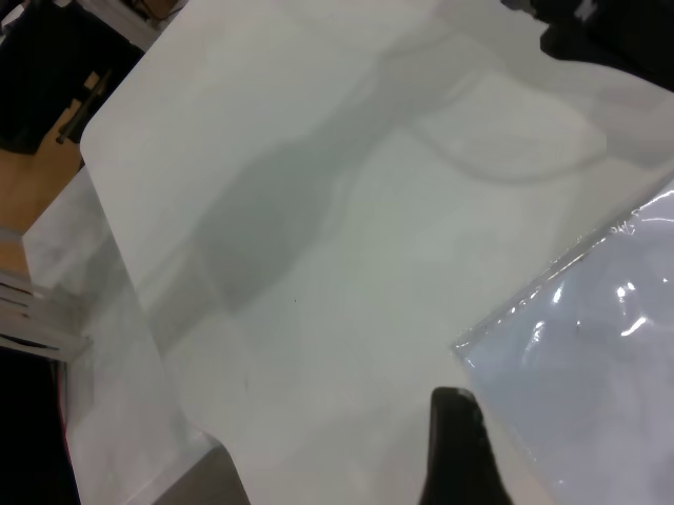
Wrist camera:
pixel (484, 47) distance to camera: 17.0 inches
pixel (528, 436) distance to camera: 13.2 inches
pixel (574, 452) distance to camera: 12.6 inches
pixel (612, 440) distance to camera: 12.3 inches
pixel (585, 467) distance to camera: 12.4 inches
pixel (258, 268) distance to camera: 19.3 inches
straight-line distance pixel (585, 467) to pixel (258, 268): 10.6 inches
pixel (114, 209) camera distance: 25.0 inches
